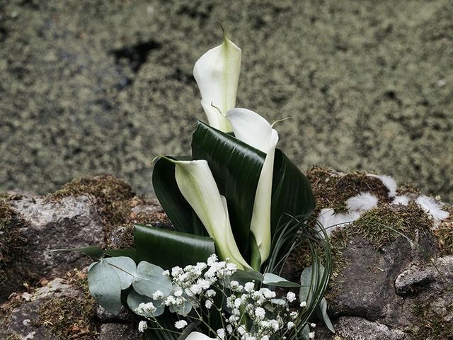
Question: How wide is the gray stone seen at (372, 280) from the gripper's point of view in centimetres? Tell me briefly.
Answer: 13cm

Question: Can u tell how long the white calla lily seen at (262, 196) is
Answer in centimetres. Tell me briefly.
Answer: 19cm or so.

